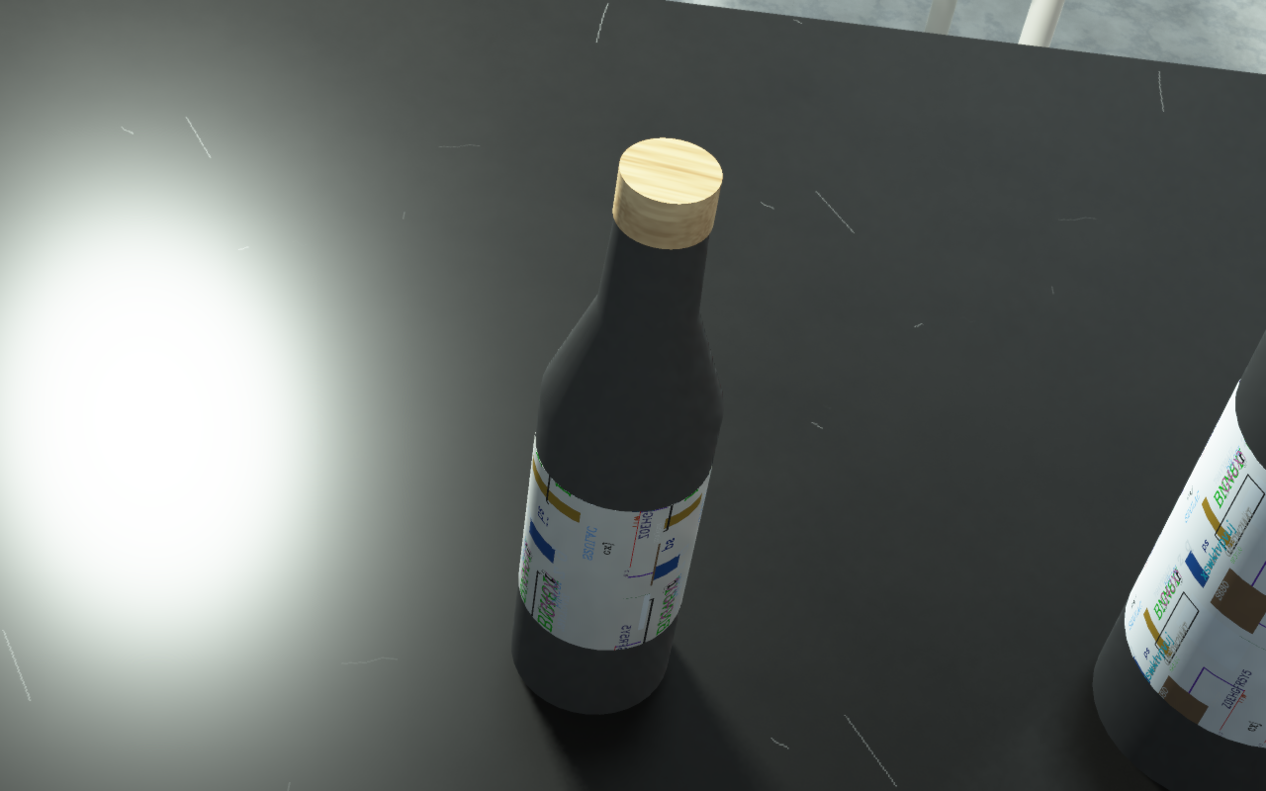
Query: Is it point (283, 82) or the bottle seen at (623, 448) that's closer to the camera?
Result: bottle seen at (623, 448)
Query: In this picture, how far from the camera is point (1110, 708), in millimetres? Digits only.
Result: 672
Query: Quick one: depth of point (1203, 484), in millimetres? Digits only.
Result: 600
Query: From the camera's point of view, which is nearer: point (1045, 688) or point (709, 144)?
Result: point (1045, 688)
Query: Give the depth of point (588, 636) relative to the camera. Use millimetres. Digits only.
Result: 620
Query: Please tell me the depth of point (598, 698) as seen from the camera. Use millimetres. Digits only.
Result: 647
